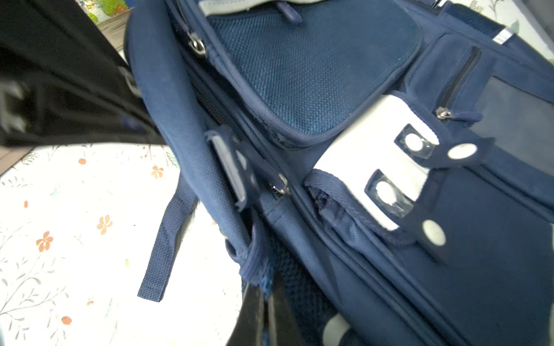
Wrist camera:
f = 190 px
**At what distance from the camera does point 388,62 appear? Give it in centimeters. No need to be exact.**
Roughly 15 centimeters.

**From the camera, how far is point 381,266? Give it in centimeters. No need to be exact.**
Estimated at 10 centimeters.

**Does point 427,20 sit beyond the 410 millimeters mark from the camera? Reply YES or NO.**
NO

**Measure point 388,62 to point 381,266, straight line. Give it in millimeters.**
Looks like 143 millimeters.

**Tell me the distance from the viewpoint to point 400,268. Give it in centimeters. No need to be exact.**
Roughly 10 centimeters.

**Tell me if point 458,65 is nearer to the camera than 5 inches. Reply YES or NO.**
NO

